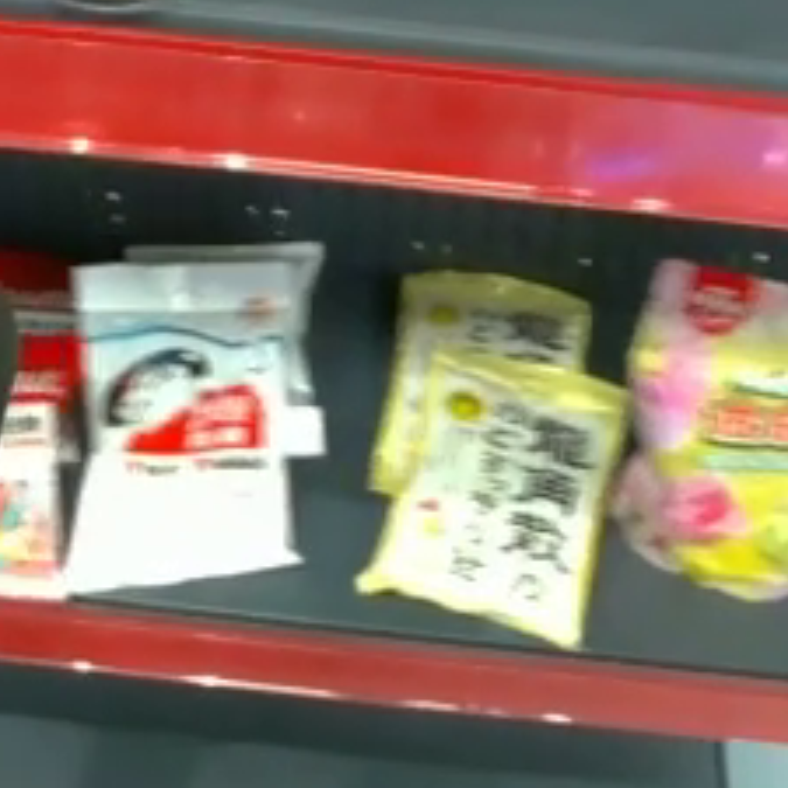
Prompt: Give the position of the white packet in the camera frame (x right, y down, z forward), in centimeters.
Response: (-11.4, 6.9, 71.9)

